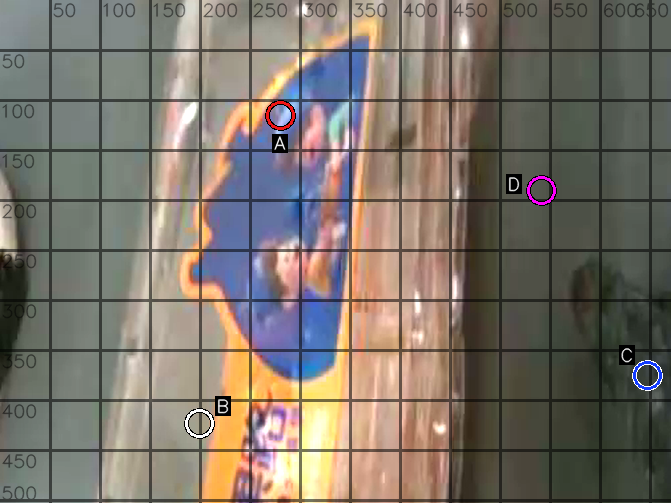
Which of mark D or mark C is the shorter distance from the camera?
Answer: Mark C
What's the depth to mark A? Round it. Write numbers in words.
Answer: Seventeen centimetres
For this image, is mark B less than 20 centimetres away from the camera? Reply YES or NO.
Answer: YES
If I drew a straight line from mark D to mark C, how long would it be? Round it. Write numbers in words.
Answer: Six centimetres
